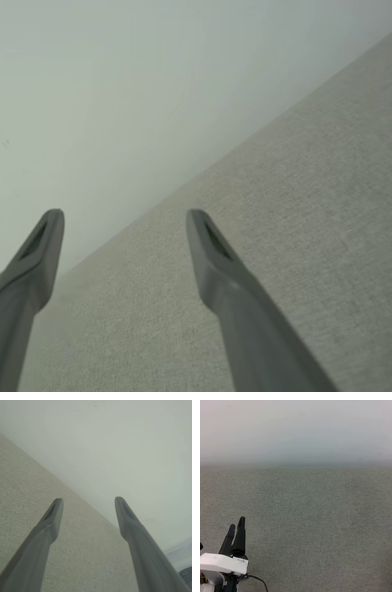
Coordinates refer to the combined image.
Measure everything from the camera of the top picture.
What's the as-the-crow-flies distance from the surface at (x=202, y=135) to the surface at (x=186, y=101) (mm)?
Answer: around 74 mm
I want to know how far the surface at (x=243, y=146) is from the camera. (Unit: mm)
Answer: around 426 mm
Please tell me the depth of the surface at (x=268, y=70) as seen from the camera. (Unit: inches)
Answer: around 21.8 in
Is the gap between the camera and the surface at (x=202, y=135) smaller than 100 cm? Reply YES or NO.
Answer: YES
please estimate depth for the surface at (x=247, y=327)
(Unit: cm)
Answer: around 7.1 cm
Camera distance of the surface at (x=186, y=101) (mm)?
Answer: around 566 mm
